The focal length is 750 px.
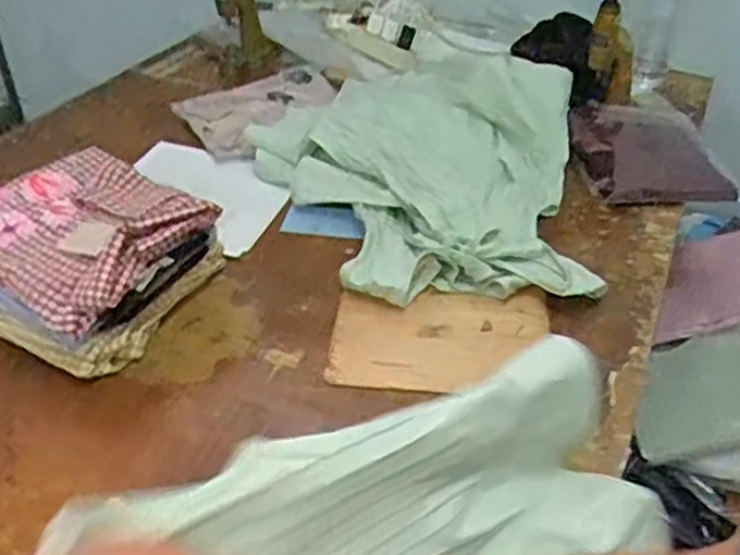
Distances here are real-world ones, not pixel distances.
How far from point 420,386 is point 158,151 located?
2.413 feet

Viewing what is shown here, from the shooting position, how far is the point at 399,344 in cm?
96.4

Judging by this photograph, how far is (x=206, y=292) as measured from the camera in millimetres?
1030

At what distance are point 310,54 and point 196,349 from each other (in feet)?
2.706

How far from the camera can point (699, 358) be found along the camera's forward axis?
4.440 feet

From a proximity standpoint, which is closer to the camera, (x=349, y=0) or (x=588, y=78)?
(x=588, y=78)

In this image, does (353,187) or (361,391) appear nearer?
(361,391)

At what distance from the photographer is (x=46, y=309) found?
34.79 inches

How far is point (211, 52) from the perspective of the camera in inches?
63.03

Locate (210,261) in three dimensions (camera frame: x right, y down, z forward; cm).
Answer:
(-22.1, -2.2, 104.7)

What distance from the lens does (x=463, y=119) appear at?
1287 mm

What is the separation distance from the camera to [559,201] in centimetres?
117.9

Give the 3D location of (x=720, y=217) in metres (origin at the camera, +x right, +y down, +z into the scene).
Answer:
(0.778, -0.134, 1.621)

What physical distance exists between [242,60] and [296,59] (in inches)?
4.61

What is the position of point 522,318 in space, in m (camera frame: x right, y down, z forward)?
(0.208, 0.056, 1.006)

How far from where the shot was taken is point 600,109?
1.351 meters

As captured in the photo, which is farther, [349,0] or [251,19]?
[349,0]

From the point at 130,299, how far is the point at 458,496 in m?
0.501

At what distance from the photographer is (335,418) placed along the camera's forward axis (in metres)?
0.907

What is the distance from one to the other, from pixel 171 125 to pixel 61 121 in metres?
0.197

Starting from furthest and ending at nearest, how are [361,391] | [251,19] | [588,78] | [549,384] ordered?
[251,19]
[588,78]
[361,391]
[549,384]

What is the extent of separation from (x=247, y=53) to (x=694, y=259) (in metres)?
1.009

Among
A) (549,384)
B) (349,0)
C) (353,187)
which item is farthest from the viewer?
(349,0)
